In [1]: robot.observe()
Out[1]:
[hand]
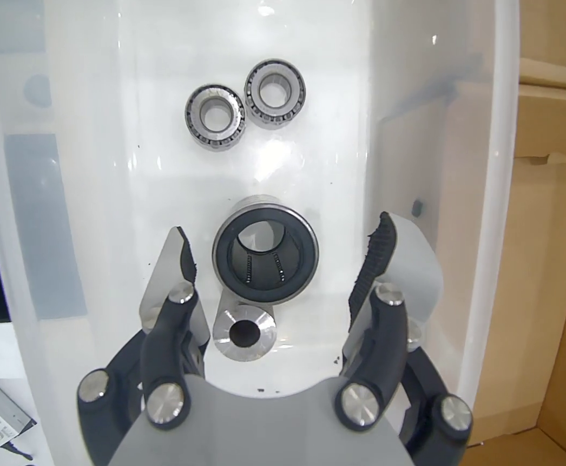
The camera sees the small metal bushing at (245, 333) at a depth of 15.5 cm.
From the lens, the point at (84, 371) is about 19.7 cm away.
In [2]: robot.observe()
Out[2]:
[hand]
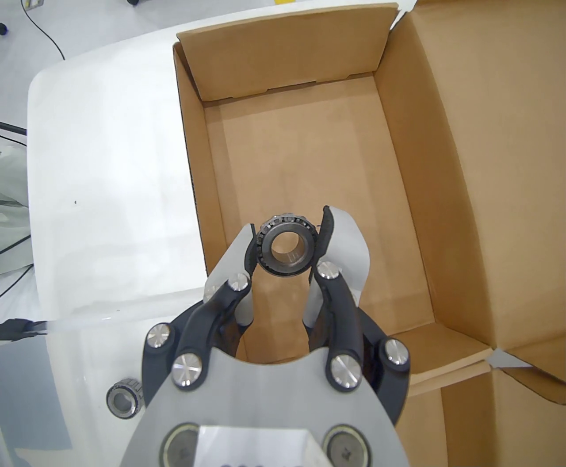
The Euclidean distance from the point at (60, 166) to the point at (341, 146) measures 33.0 cm.
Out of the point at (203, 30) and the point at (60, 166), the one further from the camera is the point at (60, 166).
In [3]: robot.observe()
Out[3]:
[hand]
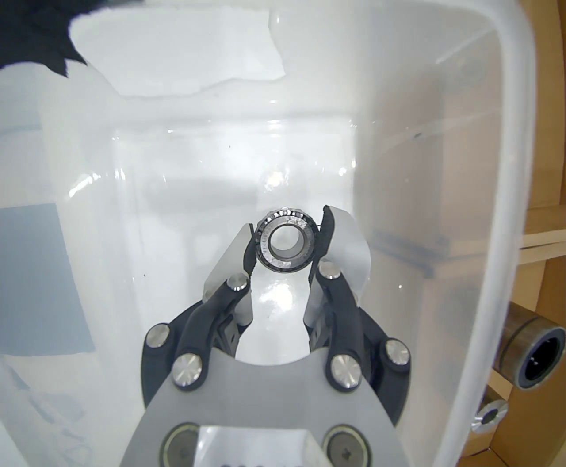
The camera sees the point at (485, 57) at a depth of 6.1 cm.
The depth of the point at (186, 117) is 14.0 cm.
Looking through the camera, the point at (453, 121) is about 7.8 cm away.
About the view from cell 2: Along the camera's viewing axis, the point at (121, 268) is 22.6 cm out.
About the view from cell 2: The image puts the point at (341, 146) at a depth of 22.8 cm.
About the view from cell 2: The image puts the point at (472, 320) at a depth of 16.4 cm.
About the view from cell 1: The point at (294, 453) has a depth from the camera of 5.2 cm.
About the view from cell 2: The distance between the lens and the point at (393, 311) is 21.1 cm.
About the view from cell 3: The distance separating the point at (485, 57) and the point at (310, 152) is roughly 10.0 cm.
